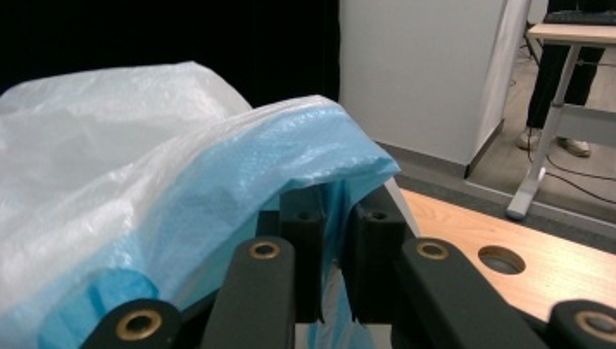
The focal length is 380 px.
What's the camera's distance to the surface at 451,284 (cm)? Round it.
6 centimeters.
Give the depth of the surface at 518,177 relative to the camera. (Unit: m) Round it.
1.84 meters.
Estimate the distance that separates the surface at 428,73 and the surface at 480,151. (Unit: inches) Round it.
20 inches.
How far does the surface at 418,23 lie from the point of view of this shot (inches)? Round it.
66 inches.
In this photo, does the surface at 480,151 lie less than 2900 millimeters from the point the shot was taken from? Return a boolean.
True
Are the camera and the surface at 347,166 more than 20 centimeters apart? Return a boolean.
False
